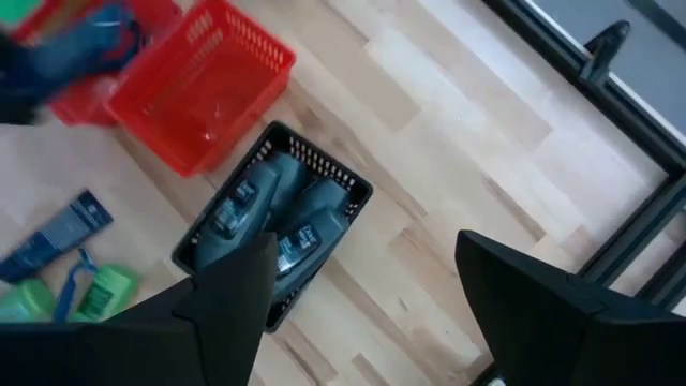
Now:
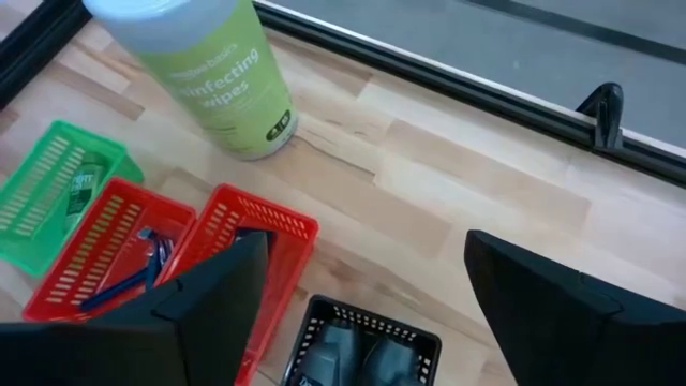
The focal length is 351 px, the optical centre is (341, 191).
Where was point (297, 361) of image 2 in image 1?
[243, 172]
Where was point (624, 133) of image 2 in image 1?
[610, 75]
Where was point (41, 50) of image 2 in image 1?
out of view
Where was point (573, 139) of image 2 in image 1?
[563, 67]
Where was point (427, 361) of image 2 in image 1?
[355, 206]
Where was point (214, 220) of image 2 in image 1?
[198, 28]
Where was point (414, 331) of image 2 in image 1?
[353, 177]
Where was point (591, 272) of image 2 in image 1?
[523, 187]
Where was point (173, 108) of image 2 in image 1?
out of view
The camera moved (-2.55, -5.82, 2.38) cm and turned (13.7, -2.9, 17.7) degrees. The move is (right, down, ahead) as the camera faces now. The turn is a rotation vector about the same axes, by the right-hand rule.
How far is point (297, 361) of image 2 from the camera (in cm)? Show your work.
Same point in image 1: (243, 172)
Lens distortion: small
Without the rotation = (243, 172) rotated by (-13.7, 2.9, -17.7) degrees = (271, 284)
Parallax in y = 284 - 361 = -77 px
Pixels from centre = 284 - 191 = 93 px
Depth = (focal length * move down - pixels from centre * move ahead) / parallax = (351 * (-5.82) - 93 * 2.38) / (-77) = (-2042.82 - 221.34) / (-77) = -2264.16 / (-77) = 29.4 cm
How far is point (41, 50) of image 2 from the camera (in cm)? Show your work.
Same point in image 1: out of view, so can't triangulate
Depth: about 50.9 cm
